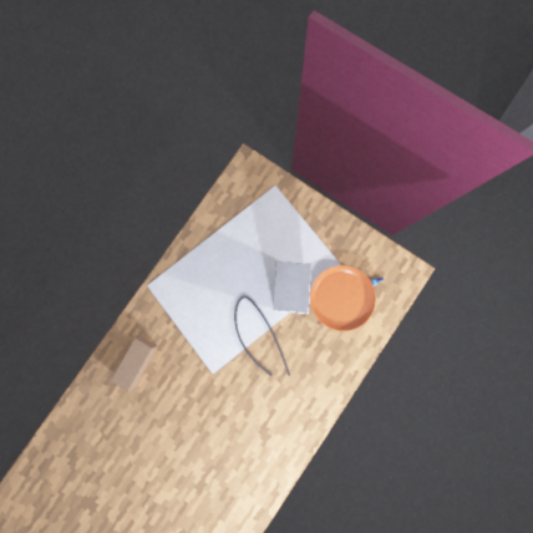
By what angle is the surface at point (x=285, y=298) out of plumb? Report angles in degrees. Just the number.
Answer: 90
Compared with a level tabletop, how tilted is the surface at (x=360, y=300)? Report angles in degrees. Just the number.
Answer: 0
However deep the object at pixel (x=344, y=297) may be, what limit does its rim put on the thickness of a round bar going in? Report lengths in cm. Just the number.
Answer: 14
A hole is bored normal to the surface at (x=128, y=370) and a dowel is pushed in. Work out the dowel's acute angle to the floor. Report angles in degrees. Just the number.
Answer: 90
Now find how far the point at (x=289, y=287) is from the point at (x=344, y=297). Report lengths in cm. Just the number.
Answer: 24
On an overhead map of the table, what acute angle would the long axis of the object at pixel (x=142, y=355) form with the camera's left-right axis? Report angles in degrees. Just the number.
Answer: 61
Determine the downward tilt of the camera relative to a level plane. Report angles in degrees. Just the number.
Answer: 85
